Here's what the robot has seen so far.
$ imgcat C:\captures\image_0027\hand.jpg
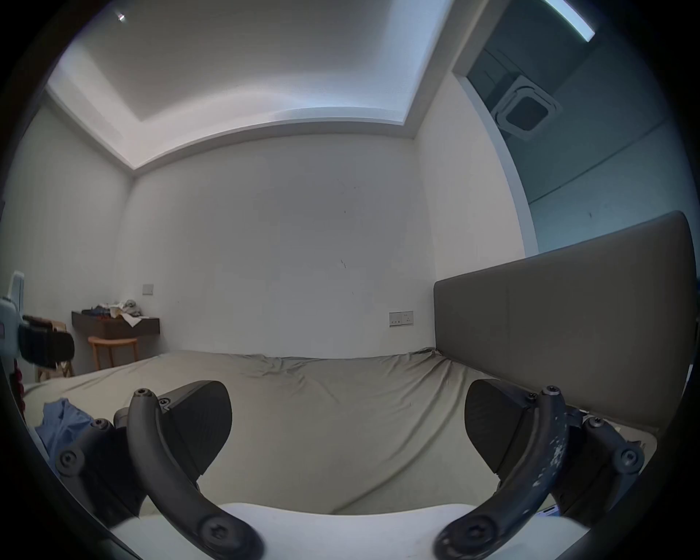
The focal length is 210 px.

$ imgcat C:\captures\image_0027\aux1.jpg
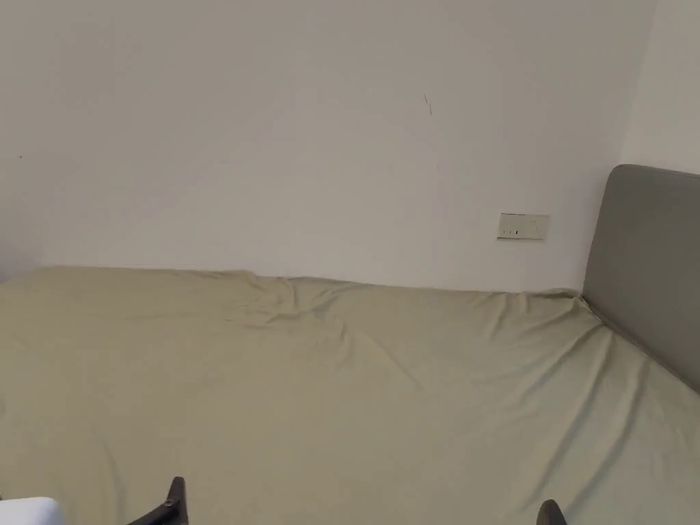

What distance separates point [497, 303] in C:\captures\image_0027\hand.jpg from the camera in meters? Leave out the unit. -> 0.74
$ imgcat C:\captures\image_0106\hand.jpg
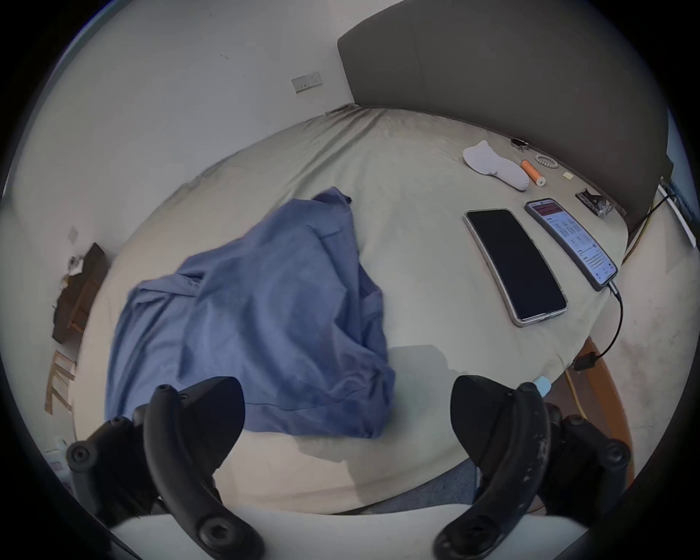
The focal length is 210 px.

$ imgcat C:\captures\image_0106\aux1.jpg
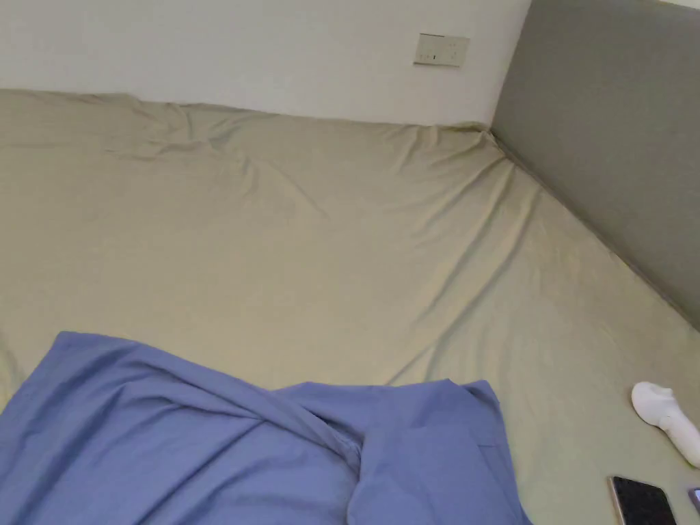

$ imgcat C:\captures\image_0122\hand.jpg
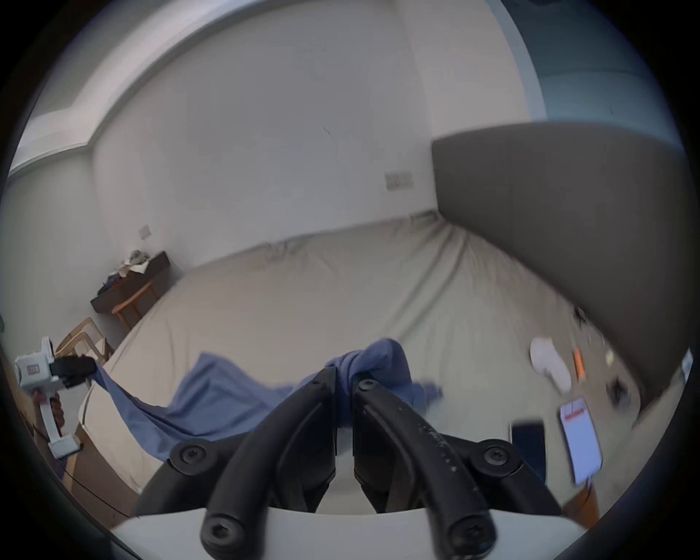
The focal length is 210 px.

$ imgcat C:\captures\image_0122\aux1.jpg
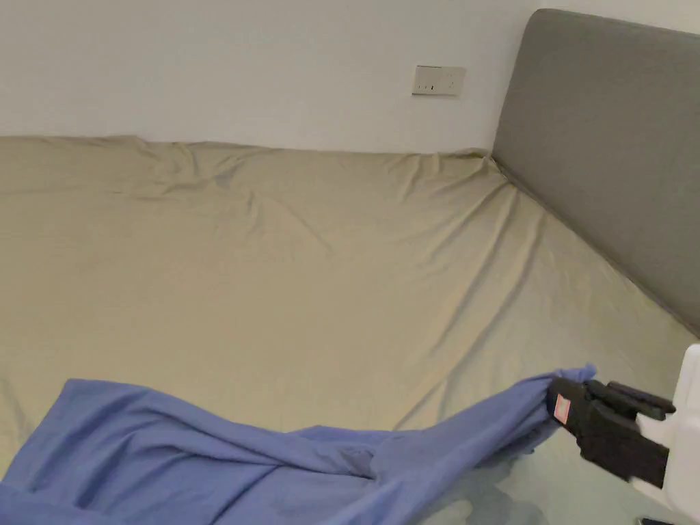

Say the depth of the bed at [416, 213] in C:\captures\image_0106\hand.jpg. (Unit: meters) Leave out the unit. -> 0.26
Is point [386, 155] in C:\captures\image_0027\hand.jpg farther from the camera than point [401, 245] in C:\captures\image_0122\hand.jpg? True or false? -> True.
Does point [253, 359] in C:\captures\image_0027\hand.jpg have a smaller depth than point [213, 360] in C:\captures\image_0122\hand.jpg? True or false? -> False.
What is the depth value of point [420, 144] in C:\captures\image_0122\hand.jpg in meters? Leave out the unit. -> 1.13
